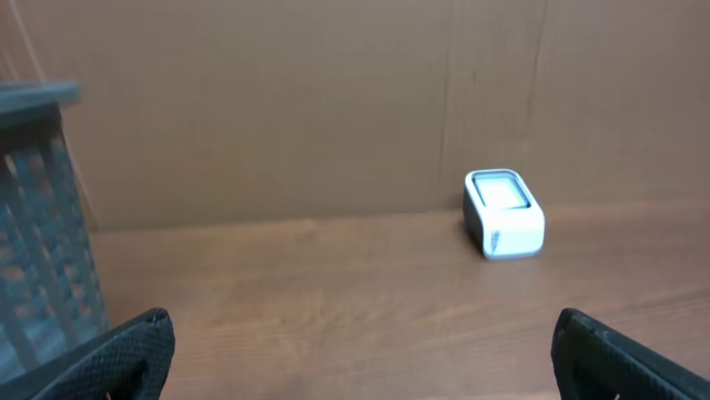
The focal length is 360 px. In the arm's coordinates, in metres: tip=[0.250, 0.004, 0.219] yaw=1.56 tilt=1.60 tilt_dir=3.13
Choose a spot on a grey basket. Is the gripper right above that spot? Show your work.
Grey basket: pixel (52, 311)
Going straight down, the gripper lands: below the image
Offset right in the image ≈ -0.240 m
Offset up in the image ≈ 0.140 m
Image right, in the arm's axes = (cos(yaw), sin(yaw)) = (cos(1.56), sin(1.56)) = (0.011, 1.000)
Image up, in the arm's axes = (-sin(yaw), cos(yaw)) = (-1.000, 0.011)
Move = offset right · image right + offset up · image up = -0.240 · (0.011, 1.000) + 0.140 · (-1.000, 0.011) = (-0.143, -0.238) m
New position = tip + move = (0.250, 0.004) + (-0.143, -0.238) = (0.107, -0.234) m
Length of the move = √((-0.143)² + (-0.238)²) = 0.278 m
Lined up (within 0.02 m)? 0.278 ≥ 0.02, so no
